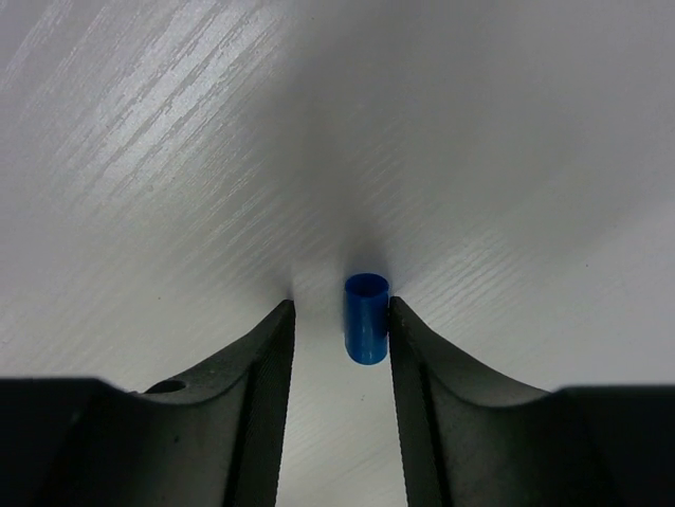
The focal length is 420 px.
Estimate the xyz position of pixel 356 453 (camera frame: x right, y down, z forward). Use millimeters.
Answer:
(9, 99, 203)

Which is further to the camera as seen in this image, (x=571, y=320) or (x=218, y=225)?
(x=571, y=320)

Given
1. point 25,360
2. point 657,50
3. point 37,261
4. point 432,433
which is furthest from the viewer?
point 25,360

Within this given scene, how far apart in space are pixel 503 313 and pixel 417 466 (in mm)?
93

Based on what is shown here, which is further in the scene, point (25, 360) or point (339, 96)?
point (25, 360)

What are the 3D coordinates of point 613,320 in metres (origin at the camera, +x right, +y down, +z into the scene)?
(0.115, 0.028, 0.169)

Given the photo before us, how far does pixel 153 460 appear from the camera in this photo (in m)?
0.048

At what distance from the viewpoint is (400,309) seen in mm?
128

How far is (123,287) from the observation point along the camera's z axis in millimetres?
143

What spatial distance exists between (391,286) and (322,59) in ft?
0.259

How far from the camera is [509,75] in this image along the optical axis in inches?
4.53

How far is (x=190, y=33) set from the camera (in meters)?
0.104

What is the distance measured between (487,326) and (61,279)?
0.156 meters

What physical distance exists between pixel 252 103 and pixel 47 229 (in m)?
0.077

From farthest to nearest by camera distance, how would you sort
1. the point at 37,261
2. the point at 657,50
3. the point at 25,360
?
the point at 25,360 → the point at 37,261 → the point at 657,50

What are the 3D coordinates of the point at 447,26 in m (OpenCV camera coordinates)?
(0.029, -0.059, 0.108)

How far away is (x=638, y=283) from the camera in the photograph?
0.159m

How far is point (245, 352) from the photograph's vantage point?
9.5 cm

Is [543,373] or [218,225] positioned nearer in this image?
[218,225]

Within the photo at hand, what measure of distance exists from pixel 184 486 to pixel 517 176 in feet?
0.402

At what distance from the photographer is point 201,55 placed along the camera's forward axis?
0.351 ft

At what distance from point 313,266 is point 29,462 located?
0.114m

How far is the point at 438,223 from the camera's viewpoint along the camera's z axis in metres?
0.138
